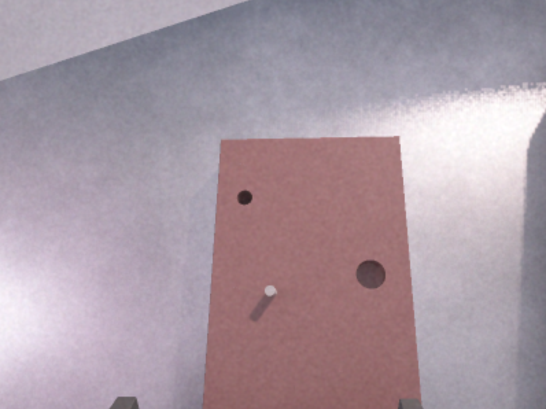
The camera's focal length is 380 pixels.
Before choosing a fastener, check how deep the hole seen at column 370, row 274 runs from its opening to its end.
0.7 centimetres.
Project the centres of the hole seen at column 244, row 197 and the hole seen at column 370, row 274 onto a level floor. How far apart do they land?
7.3 centimetres.
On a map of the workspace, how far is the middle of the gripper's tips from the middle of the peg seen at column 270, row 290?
4.6 centimetres.
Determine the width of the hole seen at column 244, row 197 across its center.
0.8 centimetres.
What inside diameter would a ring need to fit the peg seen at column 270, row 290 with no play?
0.5 centimetres.
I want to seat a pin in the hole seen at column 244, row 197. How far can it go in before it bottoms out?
1.3 centimetres.
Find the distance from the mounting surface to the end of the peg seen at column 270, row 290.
0.7 centimetres.
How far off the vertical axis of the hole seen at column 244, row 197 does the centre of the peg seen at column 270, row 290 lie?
5.0 centimetres.
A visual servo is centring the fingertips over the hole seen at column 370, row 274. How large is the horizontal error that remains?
6.9 centimetres.
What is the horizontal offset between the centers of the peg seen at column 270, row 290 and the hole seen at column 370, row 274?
4.7 centimetres.
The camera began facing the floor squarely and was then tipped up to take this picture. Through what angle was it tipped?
22 deg.
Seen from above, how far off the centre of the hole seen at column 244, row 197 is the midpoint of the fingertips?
9.5 centimetres.
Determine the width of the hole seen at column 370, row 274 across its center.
1.4 centimetres.
